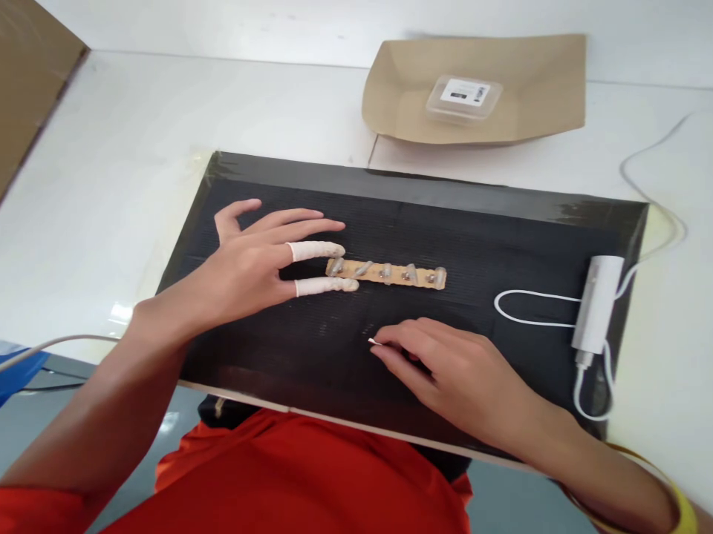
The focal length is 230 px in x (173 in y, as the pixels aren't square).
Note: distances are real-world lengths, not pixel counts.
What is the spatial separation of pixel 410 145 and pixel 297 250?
0.20 metres

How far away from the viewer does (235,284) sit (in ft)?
0.49

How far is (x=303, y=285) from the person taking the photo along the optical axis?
0.623 feet

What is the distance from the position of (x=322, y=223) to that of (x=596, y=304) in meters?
0.25

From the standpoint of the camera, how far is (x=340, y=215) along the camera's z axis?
0.24m

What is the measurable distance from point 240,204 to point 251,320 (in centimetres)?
14.9

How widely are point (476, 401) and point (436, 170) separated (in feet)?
0.86

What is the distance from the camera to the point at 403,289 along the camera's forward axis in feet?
0.75

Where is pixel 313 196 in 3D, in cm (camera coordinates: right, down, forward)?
(-4.6, -10.1, 24.5)

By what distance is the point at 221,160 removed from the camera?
0.25 metres

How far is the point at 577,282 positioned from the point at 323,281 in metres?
0.24

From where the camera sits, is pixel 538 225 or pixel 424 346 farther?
pixel 538 225

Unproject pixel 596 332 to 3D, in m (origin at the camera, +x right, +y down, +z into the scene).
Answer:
(0.200, 0.072, 0.207)

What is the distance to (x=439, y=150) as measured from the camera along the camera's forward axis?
245 millimetres

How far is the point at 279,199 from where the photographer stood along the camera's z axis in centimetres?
24.6

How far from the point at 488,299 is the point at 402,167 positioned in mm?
195

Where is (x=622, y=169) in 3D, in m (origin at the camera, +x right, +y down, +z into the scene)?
(0.252, -0.123, 0.234)

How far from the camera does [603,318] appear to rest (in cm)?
20.7

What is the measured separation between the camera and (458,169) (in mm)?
243
